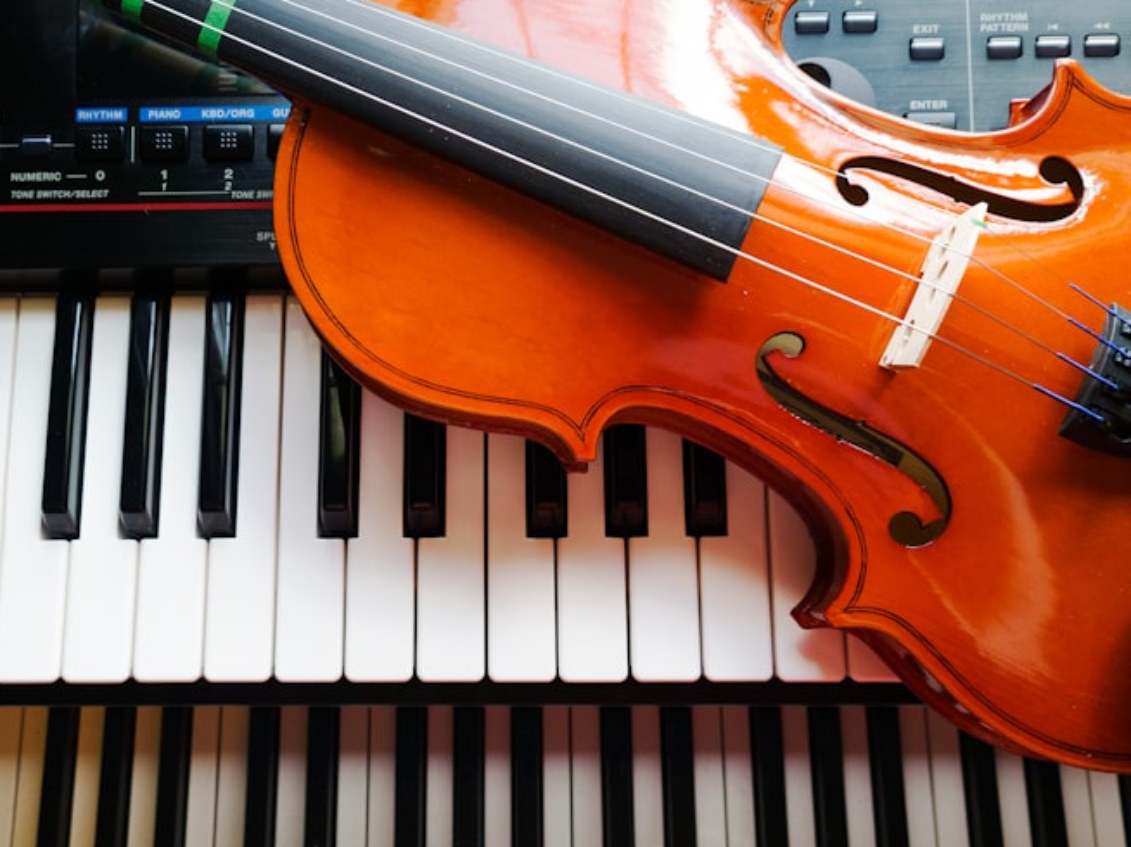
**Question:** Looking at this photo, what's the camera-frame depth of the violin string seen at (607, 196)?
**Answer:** Roughly 37.7 cm.

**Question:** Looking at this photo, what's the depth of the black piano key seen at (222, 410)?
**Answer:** Roughly 44.2 cm.

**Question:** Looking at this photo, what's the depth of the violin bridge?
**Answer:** Roughly 37.3 cm.

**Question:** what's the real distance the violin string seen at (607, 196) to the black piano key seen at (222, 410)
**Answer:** Roughly 14.9 cm in a straight line.

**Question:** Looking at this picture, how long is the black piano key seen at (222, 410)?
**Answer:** It measures roughly 8.4 cm.

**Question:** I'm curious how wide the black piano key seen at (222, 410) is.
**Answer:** 1.1 cm wide.

